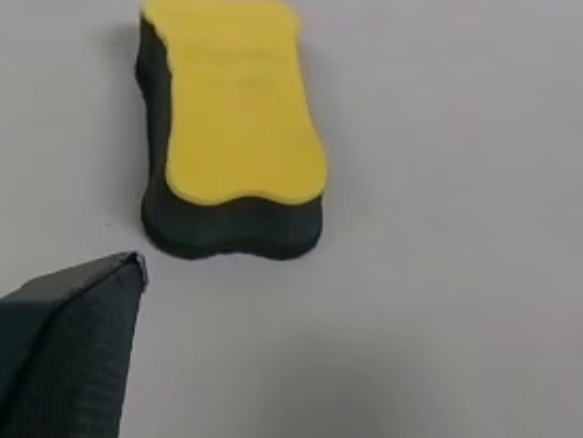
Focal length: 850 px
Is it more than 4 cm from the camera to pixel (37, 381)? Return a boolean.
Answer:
True
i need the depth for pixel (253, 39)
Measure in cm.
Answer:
20.7 cm.
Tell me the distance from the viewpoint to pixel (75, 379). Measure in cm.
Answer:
8.0 cm.
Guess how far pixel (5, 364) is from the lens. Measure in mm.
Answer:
69 mm.
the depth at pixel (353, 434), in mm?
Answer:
159 mm.
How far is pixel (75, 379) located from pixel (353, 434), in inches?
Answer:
3.5 in.
